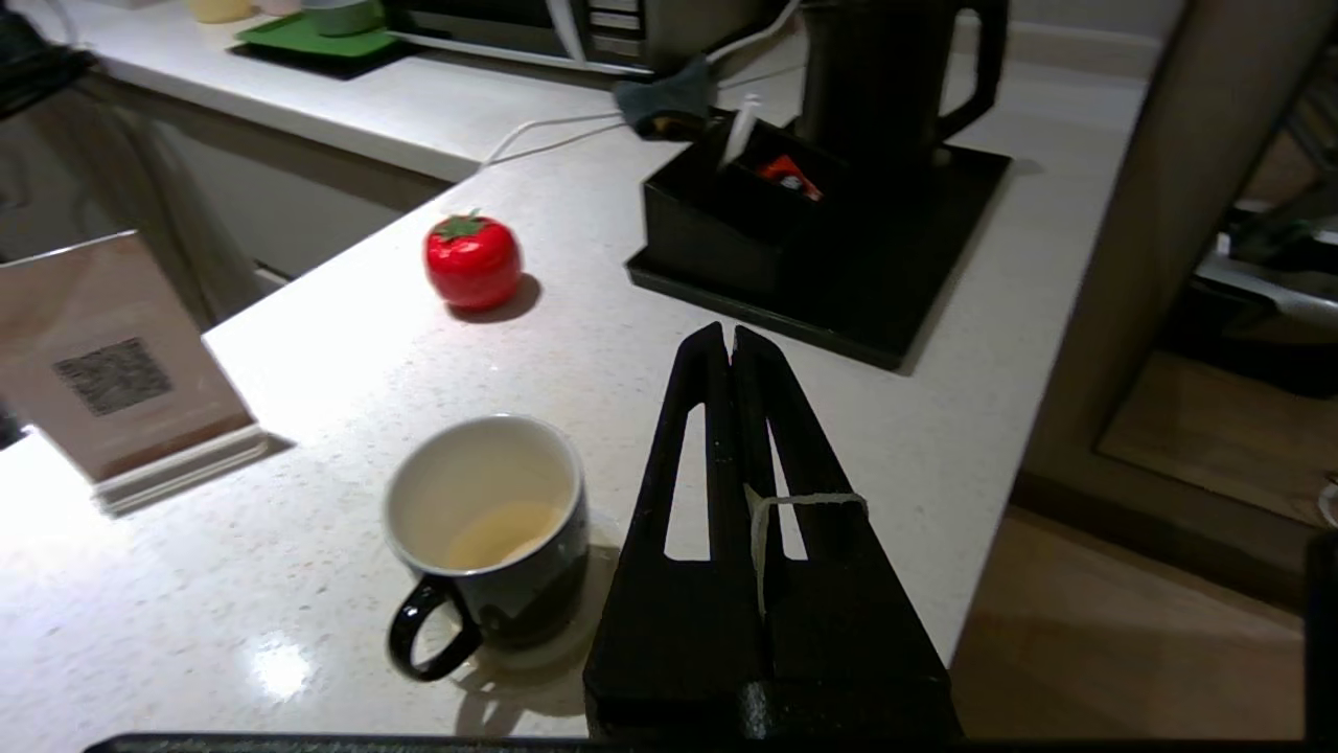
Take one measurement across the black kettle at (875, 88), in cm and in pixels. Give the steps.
Physical span ≈ 18.0 cm
Opposite edges: (805, 85), (995, 95)
Apparent span = √((995 - 805)² + (95 - 85)²) = 190 px
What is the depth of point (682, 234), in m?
0.52
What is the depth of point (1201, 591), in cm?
120.5
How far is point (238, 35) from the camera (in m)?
1.06
